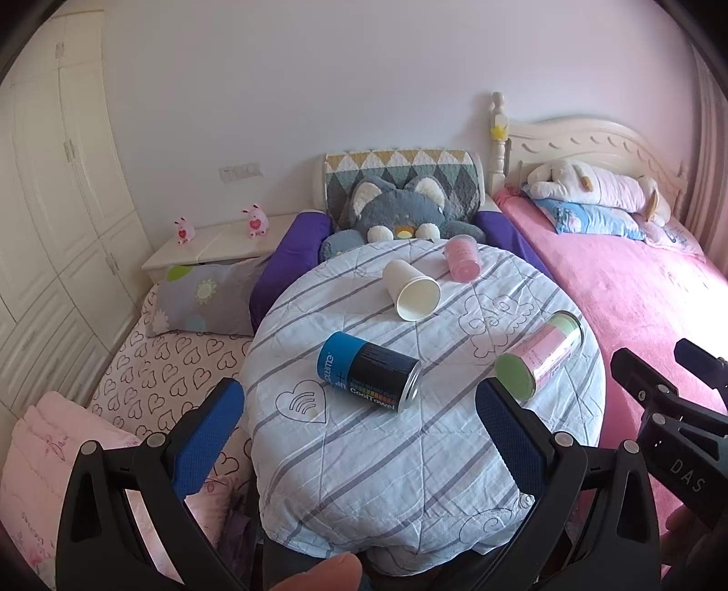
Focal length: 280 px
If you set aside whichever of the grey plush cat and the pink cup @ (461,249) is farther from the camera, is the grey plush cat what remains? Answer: no
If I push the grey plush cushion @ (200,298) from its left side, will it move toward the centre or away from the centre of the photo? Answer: toward the centre
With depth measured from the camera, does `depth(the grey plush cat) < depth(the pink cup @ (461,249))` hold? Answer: no
